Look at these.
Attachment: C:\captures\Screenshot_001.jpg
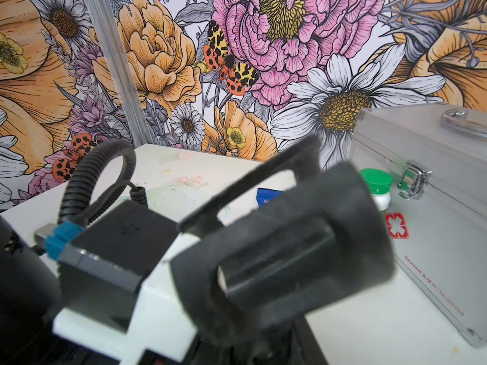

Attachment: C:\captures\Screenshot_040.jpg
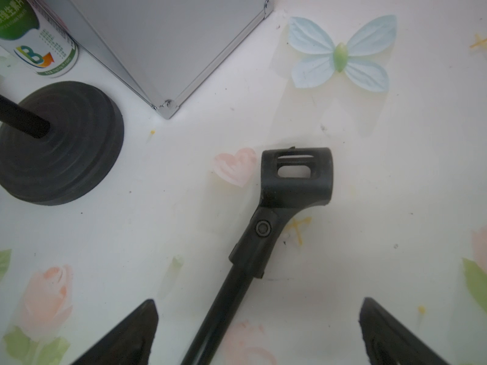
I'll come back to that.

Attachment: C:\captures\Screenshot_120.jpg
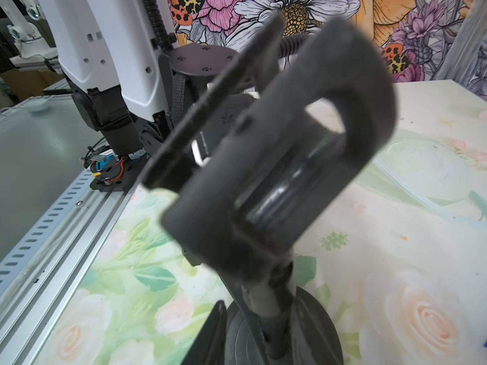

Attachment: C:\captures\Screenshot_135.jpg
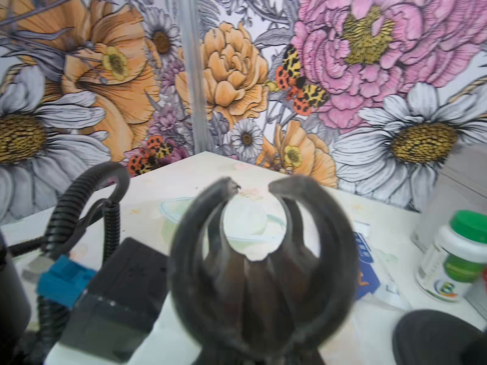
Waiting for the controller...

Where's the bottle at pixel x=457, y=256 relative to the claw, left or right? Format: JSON {"answer": "right"}
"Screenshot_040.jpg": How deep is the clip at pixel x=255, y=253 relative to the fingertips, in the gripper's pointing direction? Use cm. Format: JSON {"answer_cm": 3.6}
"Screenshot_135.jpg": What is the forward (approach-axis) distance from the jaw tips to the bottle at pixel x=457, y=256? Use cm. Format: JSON {"answer_cm": 11.3}
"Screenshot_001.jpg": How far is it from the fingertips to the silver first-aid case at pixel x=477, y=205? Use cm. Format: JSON {"answer_cm": 22.2}
